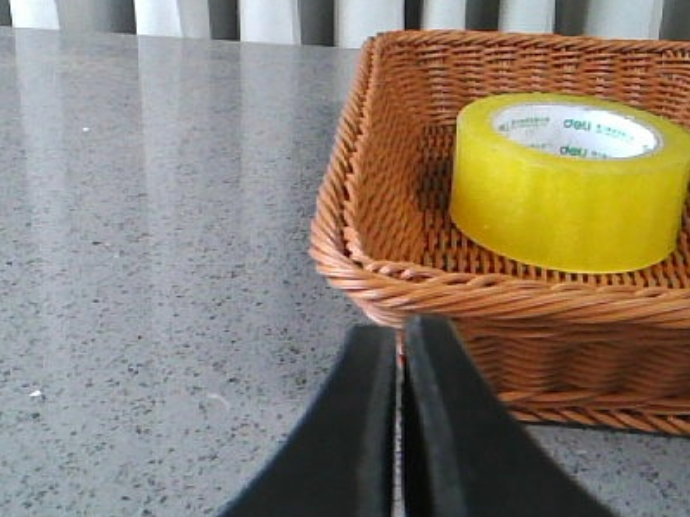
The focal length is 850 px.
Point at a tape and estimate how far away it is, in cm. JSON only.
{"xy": [571, 184], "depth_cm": 35.5}
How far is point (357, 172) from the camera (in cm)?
32.8
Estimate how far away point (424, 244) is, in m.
0.398
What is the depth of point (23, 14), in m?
0.771
